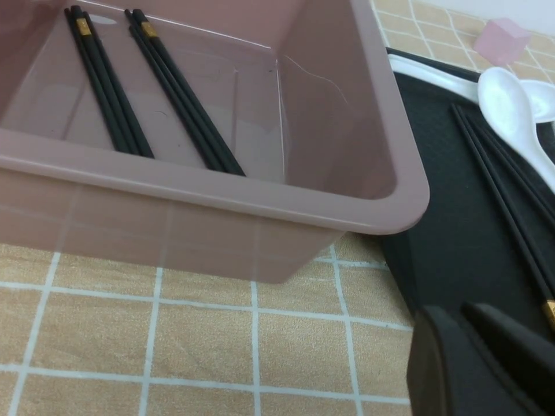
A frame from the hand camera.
From the viewpoint of this photo, the box at 170,179 is 6.9 inches away.
The distance from the camera to pixel 372,90 is 10.5 inches.
Pixel 169,84 is at a depth of 14.1 inches.
Checking pixel 410,222 against pixel 463,282, the one with less depth is pixel 410,222.
A string stretched from the box at 170,179 to pixel 133,301 would measure 3.5 inches.
Of pixel 21,363 and pixel 133,301, the one nearer the lens is pixel 21,363.
From where the picture was taken, pixel 97,38 is about 14.4 inches away.
